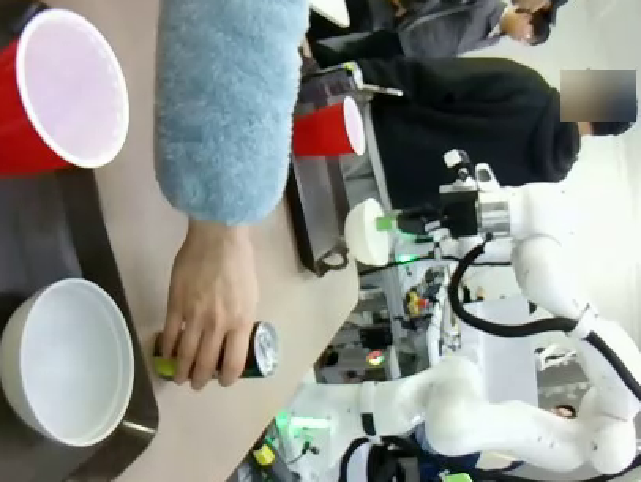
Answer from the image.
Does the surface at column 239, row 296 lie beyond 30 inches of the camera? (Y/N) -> N
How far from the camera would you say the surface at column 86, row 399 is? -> 0.39 meters
